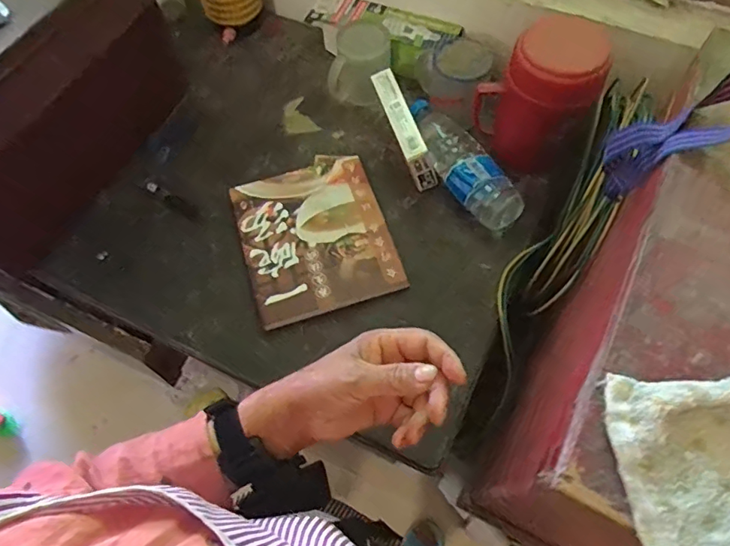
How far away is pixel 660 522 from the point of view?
0.308 m

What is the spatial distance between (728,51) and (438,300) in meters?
0.378

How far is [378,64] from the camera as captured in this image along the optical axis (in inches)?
30.01

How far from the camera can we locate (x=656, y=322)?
0.366m

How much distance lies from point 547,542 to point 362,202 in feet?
1.620

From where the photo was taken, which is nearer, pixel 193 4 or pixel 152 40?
pixel 152 40

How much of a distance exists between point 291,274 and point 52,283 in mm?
318

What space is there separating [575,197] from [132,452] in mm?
548

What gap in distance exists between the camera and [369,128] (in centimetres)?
74.8

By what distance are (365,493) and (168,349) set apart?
81.0cm

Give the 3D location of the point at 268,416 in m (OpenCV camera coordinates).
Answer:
(-0.072, 0.107, 0.377)

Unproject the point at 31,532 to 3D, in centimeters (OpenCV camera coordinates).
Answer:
(-14.8, 11.5, 22.6)

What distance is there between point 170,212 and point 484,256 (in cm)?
42.9

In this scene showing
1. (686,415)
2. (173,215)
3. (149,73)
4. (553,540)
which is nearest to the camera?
(686,415)

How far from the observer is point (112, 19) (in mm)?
591

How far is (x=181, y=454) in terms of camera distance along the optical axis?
373 millimetres

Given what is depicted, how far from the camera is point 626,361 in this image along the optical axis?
0.357 meters

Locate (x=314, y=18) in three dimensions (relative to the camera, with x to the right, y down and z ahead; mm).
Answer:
(-79, -399, 796)

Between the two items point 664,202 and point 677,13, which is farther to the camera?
point 677,13

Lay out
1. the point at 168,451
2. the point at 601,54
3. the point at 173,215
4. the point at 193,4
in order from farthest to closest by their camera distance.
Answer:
the point at 193,4 → the point at 173,215 → the point at 601,54 → the point at 168,451

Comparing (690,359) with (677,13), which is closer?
(690,359)

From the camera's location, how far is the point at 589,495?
321mm

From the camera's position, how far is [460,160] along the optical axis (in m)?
0.666
